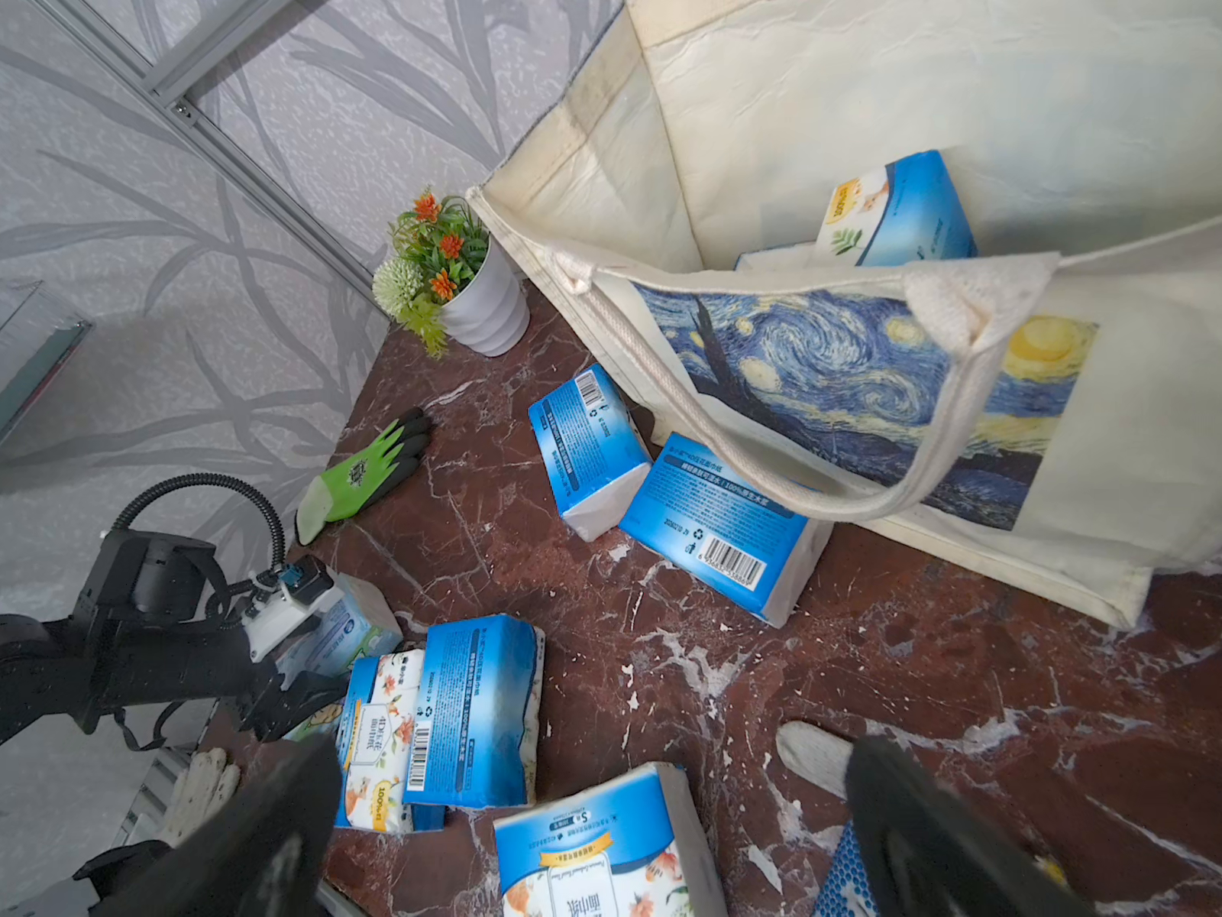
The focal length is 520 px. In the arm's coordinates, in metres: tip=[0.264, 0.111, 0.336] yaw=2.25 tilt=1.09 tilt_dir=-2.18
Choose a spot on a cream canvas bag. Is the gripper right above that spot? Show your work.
Cream canvas bag: at (1143, 445)
Going straight down, the gripper lands at: (830, 794)
Gap right in the picture ≈ 0.165 m
Gap up in the picture ≈ 0.109 m
Picture right, in the arm's axes = (cos(yaw), sin(yaw)) = (cos(2.25), sin(2.25)) = (-0.628, 0.778)
Picture up, in the arm's axes = (-sin(yaw), cos(yaw)) = (-0.778, -0.628)
Move = gap right * picture right + gap up * picture up = 0.165 * (-0.628, 0.778) + 0.109 * (-0.778, -0.628) = (-0.188, 0.060) m
New position = tip + move = (0.264, 0.111) + (-0.188, 0.060) = (0.076, 0.171) m
Distance to move = sqrt((-0.188)^2 + 0.060^2) = 0.197 m
Lined up (within 0.02 m)? 0.197 >= 0.02, so no
